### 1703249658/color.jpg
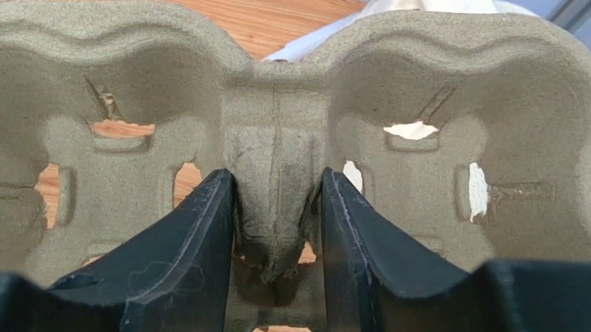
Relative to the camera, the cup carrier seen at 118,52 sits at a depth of 14.2 cm.
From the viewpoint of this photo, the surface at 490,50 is 14.7 cm away.
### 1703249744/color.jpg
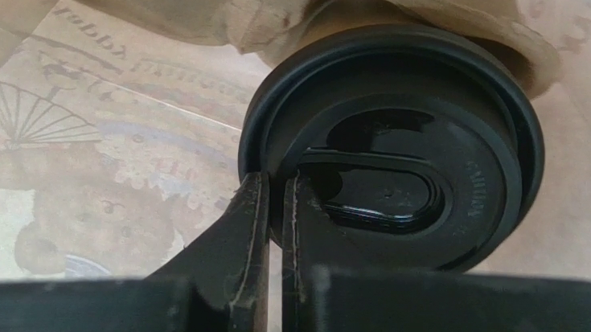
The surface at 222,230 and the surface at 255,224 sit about 0.7 cm from each other.
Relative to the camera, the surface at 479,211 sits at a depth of 14.9 cm.
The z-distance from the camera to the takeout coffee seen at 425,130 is 13.7 cm.
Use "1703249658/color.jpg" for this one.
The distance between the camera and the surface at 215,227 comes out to 10.4 cm.
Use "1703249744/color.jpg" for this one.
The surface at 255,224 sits 10.1 cm from the camera.
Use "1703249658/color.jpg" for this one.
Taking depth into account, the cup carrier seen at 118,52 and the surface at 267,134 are 4.9 cm apart.
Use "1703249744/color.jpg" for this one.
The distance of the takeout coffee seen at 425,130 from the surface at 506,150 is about 2.1 cm.
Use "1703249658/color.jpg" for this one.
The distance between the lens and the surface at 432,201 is 17.5 cm.
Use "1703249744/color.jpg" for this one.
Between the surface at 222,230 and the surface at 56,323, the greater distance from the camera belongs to the surface at 222,230.
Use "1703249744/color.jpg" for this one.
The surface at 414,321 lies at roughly 3.3 cm from the camera.
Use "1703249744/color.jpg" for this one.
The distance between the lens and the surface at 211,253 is 8.6 cm.
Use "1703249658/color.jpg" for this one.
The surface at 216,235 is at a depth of 10.6 cm.
